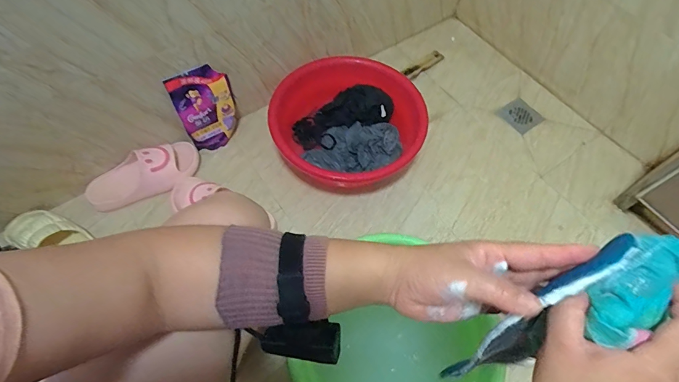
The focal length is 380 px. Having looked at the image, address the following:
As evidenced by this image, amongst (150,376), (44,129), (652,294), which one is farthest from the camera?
(44,129)

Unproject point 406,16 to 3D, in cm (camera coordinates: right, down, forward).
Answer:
(20.3, -52.5, 113.9)

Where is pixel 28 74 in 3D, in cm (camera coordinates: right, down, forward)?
(-54.2, -20.2, 65.9)

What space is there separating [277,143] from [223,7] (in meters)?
0.307

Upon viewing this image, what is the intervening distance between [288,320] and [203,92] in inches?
27.02

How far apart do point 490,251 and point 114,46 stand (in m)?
0.754

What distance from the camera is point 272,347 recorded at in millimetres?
350

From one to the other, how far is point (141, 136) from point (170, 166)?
92 mm

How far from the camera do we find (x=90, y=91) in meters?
0.746

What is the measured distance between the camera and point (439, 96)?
3.540ft

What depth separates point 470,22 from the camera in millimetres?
1211

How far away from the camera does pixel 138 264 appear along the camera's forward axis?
29.4cm

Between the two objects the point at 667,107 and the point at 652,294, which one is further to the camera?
the point at 667,107

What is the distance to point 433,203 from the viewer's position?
0.899 meters

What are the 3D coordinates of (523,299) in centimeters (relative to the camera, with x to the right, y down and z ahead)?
(13.3, 7.9, 27.3)

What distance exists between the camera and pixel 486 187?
925 millimetres

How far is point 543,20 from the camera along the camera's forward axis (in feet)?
3.404

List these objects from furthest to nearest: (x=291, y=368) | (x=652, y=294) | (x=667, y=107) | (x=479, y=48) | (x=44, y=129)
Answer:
(x=479, y=48) → (x=667, y=107) → (x=44, y=129) → (x=291, y=368) → (x=652, y=294)

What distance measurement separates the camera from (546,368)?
27.4cm

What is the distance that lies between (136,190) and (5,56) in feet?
1.163

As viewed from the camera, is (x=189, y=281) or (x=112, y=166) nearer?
(x=189, y=281)

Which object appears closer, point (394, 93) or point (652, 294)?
point (652, 294)

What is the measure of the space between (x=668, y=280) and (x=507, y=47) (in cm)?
105.1
